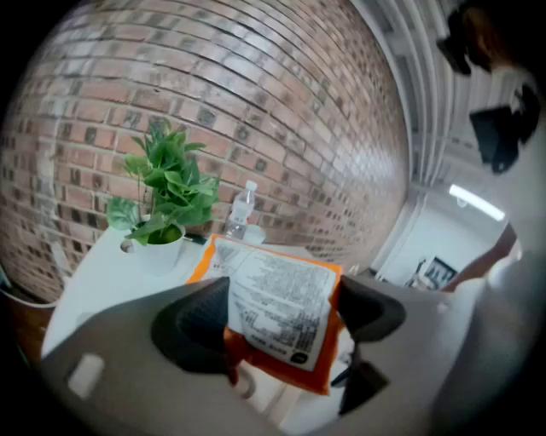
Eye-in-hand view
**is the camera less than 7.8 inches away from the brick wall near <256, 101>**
Nope

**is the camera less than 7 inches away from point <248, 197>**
Nope

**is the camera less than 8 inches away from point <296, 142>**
Nope

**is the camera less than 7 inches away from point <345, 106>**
Nope

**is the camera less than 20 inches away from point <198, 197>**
Yep

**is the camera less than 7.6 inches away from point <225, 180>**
Nope

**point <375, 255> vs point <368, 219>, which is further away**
I'd go with point <375, 255>.

